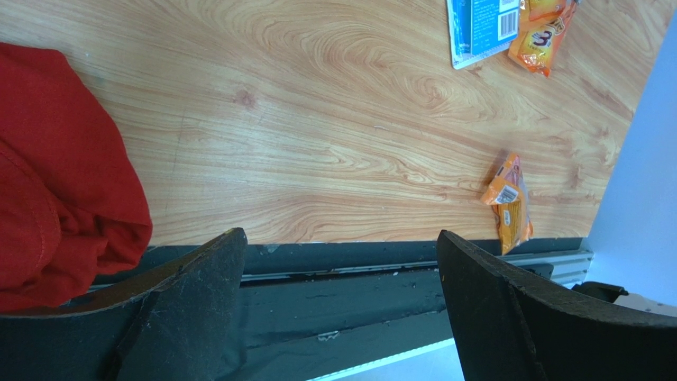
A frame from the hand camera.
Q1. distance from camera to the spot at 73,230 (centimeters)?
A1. 18.2 cm

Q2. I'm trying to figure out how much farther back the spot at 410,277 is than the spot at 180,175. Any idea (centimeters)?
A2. 17.5 cm

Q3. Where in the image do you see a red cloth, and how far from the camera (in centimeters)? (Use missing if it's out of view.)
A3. 55,174, 18.0 cm

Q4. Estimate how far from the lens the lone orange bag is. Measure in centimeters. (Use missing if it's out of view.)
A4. 43.6 cm

